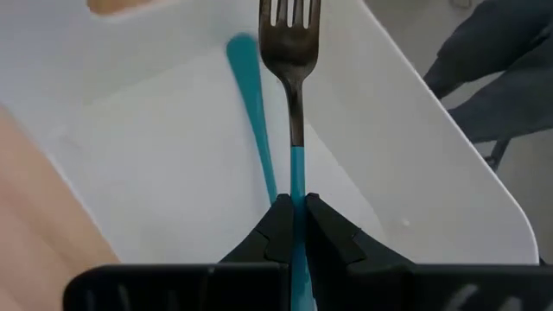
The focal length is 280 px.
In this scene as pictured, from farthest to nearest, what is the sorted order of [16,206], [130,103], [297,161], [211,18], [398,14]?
[398,14] > [211,18] > [130,103] > [16,206] > [297,161]

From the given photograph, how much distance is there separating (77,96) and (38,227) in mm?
69

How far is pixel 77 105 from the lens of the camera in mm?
149

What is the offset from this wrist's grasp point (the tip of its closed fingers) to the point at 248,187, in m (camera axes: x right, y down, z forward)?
(-0.027, 0.000, 0.057)

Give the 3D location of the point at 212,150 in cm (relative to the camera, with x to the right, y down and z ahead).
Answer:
(-3.7, -0.4, 16.5)

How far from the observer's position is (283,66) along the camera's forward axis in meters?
0.11

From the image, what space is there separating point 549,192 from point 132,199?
2.31 metres

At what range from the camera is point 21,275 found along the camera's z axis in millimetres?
121

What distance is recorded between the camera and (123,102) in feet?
0.51

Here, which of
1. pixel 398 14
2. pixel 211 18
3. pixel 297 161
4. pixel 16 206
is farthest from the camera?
pixel 398 14

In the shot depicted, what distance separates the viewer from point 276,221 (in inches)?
3.15

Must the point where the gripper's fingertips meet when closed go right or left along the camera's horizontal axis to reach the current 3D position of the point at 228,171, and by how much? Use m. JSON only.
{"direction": "left", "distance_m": 0.038}

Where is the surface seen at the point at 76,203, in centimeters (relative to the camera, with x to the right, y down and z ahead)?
(-9.8, 2.3, 13.6)

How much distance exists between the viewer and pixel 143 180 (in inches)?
5.84

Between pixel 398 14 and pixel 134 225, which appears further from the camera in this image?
pixel 398 14

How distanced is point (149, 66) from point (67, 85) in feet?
0.14

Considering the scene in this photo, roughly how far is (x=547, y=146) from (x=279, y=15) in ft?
8.02

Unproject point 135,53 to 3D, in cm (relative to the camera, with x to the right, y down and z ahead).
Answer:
(-8.5, -6.3, 16.9)

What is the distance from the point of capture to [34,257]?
0.409ft

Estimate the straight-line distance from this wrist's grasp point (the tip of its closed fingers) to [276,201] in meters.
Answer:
0.01

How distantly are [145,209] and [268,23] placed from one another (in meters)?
0.11

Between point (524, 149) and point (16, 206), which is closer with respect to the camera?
point (16, 206)

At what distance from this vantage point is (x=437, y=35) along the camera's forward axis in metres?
1.72

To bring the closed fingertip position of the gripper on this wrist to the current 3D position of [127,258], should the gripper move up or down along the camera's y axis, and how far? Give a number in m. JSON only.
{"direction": "down", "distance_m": 0.031}

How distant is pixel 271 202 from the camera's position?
16.6 cm

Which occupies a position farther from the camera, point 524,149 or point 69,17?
point 524,149

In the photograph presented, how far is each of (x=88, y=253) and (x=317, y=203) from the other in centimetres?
11.3
